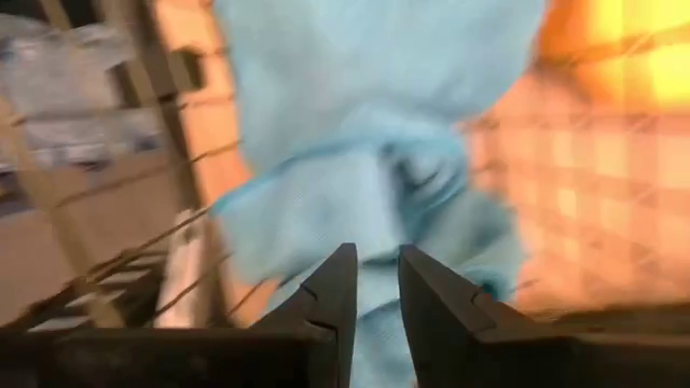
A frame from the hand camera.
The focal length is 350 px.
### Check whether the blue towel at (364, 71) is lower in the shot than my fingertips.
No.

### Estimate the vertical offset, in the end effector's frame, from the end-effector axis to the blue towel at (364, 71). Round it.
The gripper should go 5 centimeters up.

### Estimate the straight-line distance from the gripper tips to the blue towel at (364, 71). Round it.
It measures 13 centimeters.

